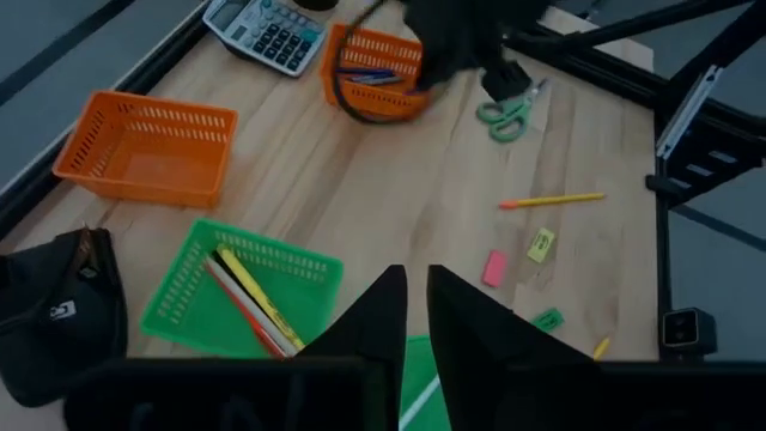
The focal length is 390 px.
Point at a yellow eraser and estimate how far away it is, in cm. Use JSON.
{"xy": [543, 238], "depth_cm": 51.3}
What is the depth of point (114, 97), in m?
0.419
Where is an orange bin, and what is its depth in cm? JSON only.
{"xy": [147, 149], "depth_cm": 45.6}
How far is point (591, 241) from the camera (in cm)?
53.4
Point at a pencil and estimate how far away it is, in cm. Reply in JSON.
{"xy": [511, 204], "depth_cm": 52.6}
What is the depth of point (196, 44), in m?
0.548
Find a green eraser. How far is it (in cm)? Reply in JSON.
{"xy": [554, 321], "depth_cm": 46.1}
